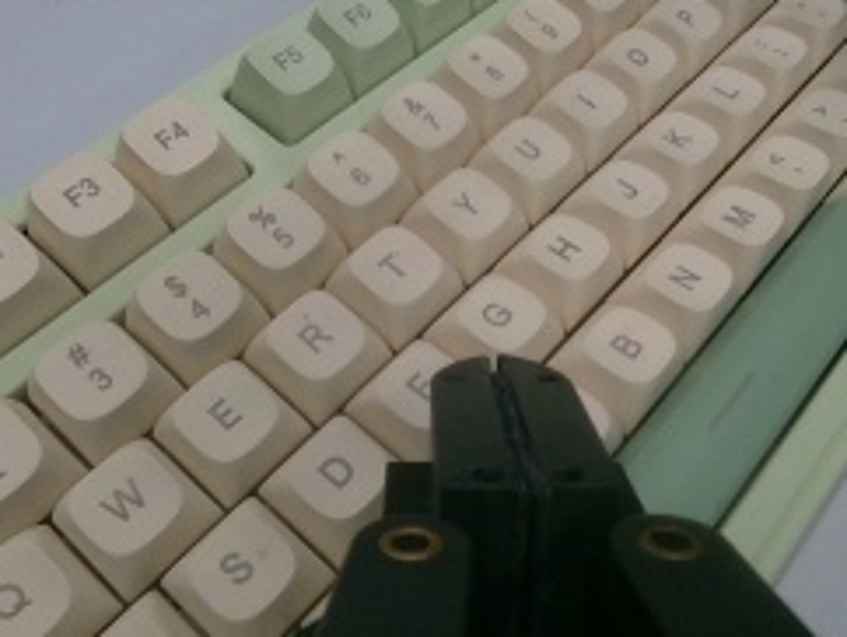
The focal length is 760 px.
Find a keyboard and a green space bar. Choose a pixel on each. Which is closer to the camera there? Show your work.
Keyboard: pixel (652, 173), depth ≈ 14.3 cm
Green space bar: pixel (698, 446), depth ≈ 11.6 cm
Compare the depths: 11.6 < 14.3
Closer: green space bar
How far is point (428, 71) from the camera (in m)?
0.156
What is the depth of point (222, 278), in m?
0.122
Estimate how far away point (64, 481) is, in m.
0.110
